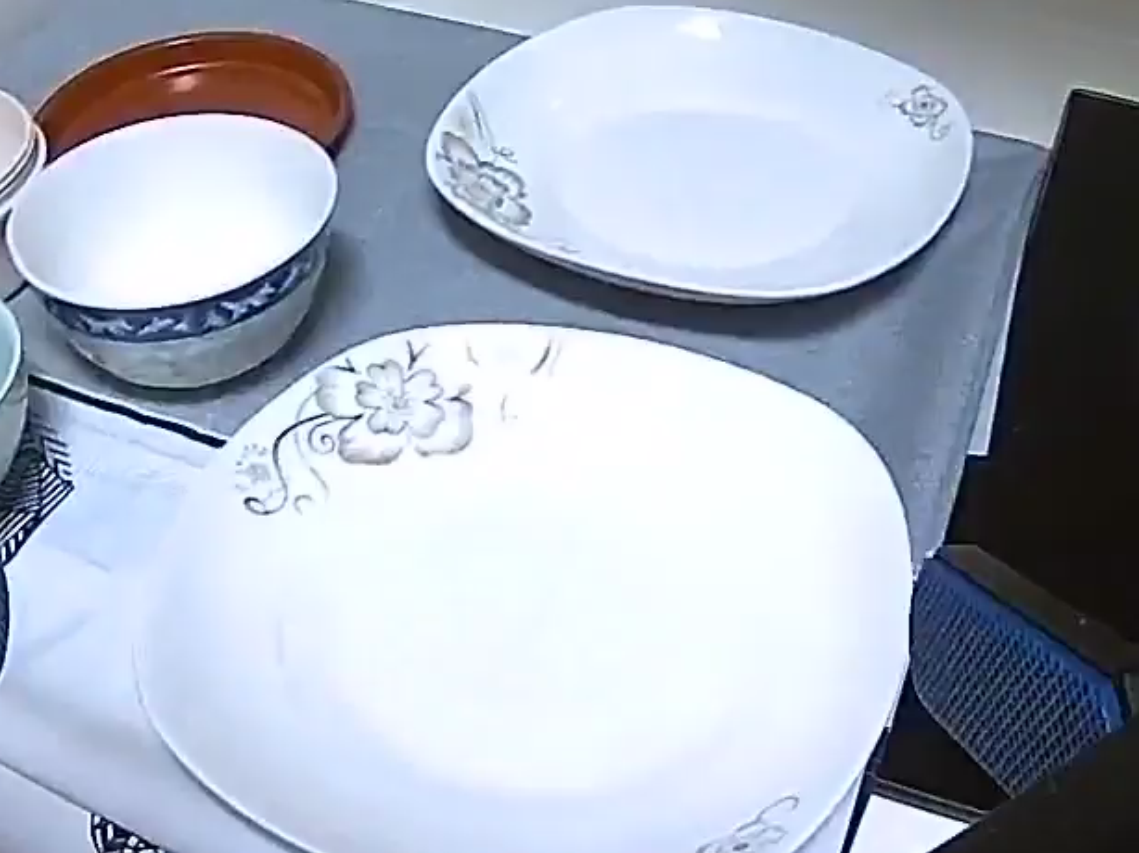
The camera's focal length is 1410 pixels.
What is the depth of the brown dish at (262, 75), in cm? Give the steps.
True size ≈ 14.8 cm
Edge pixels: (48, 97), (351, 91)
Size in pixels = √((351 - 48)² + (97 - 91)²) = 303 px
Depth = focal length × true size / size in pixels = 1410 × 14.8 / 303 = 68.9 cm
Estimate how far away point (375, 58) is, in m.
0.688
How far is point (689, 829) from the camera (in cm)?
33.5
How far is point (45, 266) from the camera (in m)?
0.493
